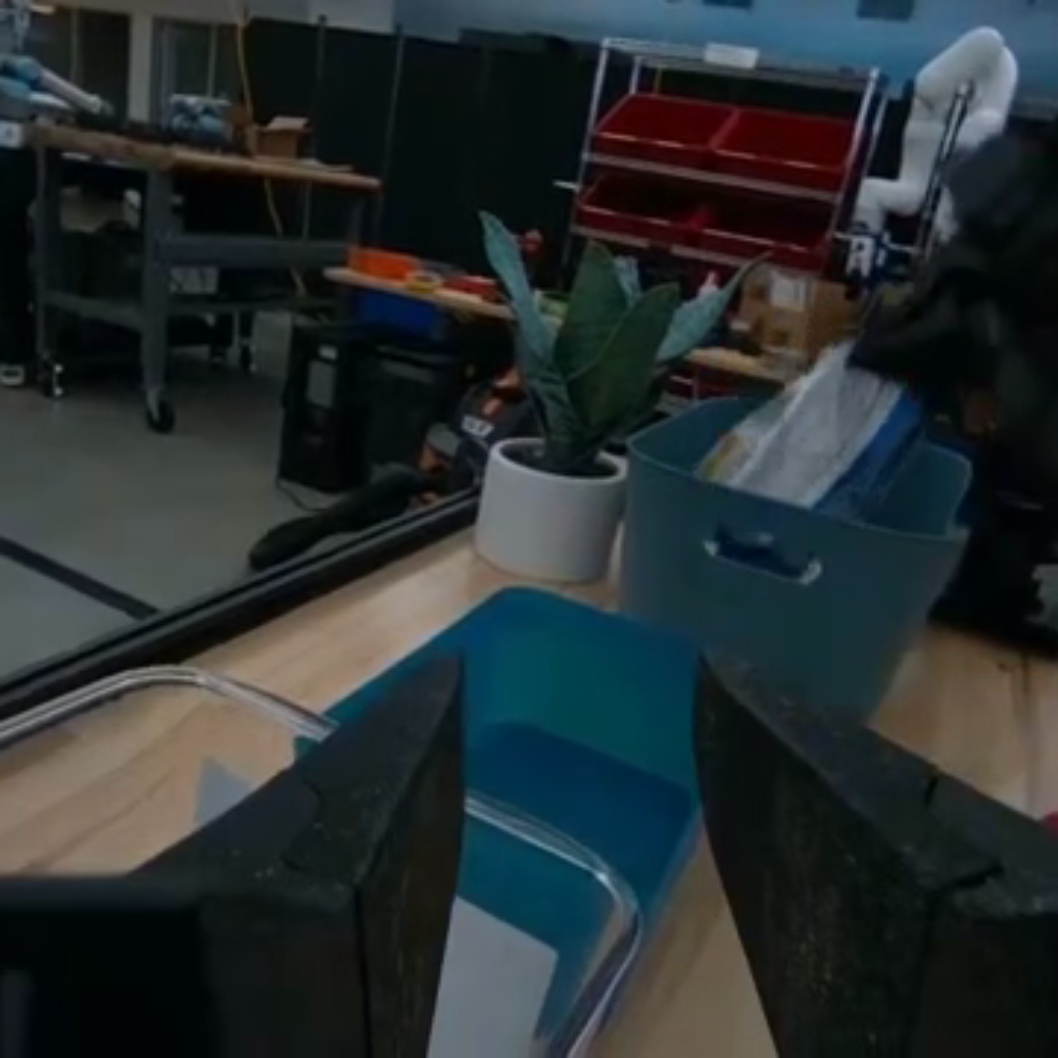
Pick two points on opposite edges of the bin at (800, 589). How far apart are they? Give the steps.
Real size ~ 17.3 cm
Edge pixels: (632, 454), (929, 602)
Size in the image = sqrt((929 - 632)**2 + (602 - 454)**2) = 332 px
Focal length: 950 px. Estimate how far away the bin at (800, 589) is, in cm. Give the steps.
Depth = focal length * real size / size in the image = 950 * 17.3 / 332 = 49.5 cm
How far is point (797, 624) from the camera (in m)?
0.493
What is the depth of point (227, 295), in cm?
416.9
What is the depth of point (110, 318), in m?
3.813
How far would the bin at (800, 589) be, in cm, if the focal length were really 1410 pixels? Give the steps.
Depth = focal length * real size / size in the image = 1410 * 17.3 / 332 = 73.5 cm
